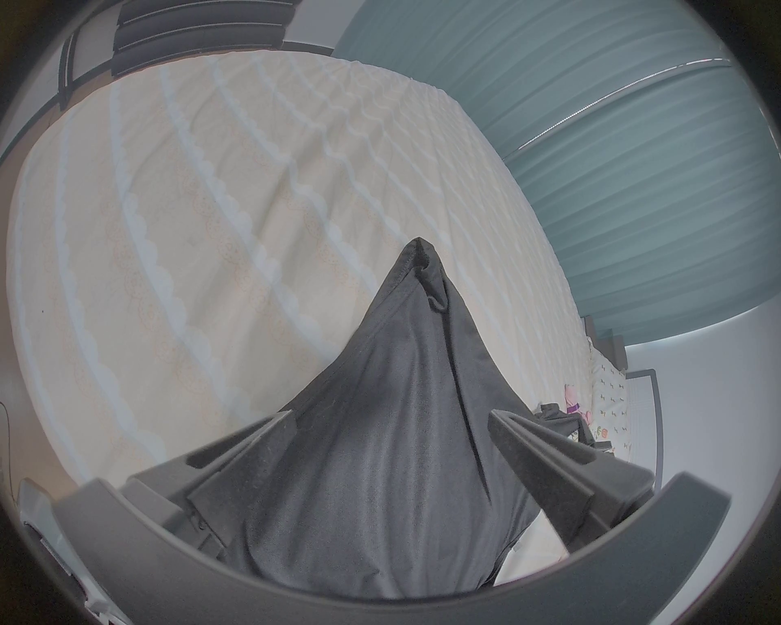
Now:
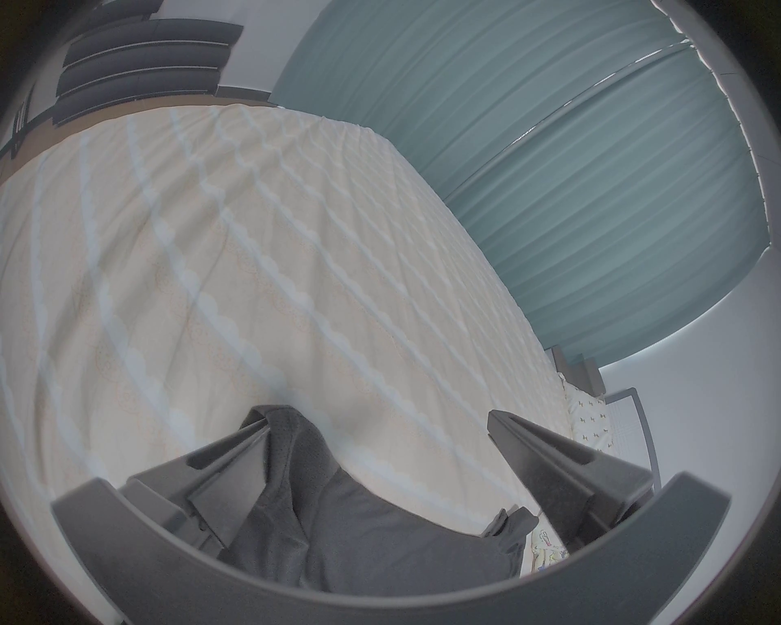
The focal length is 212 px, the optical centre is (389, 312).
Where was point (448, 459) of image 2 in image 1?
[508, 319]
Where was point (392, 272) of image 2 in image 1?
[474, 197]
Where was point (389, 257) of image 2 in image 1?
[471, 188]
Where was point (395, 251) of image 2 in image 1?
[474, 186]
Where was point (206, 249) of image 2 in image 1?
[383, 150]
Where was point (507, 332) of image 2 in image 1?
[546, 275]
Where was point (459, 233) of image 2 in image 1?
[513, 190]
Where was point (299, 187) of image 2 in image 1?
[415, 130]
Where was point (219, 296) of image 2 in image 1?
[397, 175]
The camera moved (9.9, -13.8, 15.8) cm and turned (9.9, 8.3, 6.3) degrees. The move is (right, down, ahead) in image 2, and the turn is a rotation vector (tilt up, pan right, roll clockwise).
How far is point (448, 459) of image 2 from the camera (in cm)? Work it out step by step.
In image 1: (508, 319)
Lens distortion: too large to triangulate
Depth by eye ≈ 24.4 cm
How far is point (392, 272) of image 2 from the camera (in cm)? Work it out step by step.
In image 1: (474, 197)
Lens distortion: too large to triangulate
Depth by eye ≈ 34.2 cm
